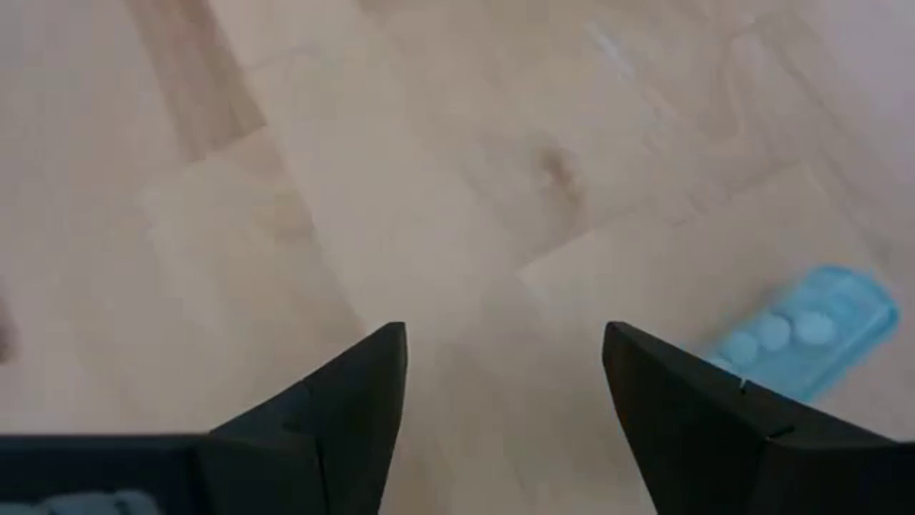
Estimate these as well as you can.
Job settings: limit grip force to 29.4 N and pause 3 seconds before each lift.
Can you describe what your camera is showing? Two black gripper jaws are open above a pale wooden surface, with a blue, rounded-end strip with raised round bumps lying at the right, partly hidden by a jaw.
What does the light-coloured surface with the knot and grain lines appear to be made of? Wood
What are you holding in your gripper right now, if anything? Nothing between the jaws
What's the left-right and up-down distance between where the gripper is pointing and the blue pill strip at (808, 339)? right: 84 mm; down: 9 mm
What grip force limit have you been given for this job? My grip force limit is 29.4 N.
